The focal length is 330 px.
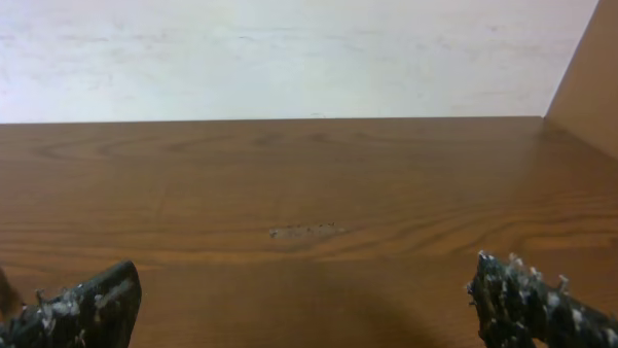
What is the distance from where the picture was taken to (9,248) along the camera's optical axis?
0.321 m

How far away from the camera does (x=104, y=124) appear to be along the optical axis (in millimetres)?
573

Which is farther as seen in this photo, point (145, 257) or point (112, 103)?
point (112, 103)

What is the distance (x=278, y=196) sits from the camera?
41.3cm

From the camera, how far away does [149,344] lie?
0.246 metres

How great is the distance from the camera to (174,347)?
246mm

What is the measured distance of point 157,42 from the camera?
0.516 meters

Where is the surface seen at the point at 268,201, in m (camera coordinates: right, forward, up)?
(-0.049, 0.404, -0.033)

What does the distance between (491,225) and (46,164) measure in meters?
0.585

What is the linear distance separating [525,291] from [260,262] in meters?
0.271

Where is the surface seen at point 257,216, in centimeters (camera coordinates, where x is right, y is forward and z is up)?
(-5.9, 37.9, -4.9)

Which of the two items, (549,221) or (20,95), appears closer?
(549,221)

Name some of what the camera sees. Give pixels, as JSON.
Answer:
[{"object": "cables", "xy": [5, 288]}]

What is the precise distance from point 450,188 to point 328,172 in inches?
6.39

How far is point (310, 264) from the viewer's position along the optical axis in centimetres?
32.2

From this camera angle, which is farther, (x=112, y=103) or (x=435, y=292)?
(x=112, y=103)

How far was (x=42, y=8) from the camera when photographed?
474 millimetres

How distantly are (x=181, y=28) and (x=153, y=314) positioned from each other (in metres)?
0.424
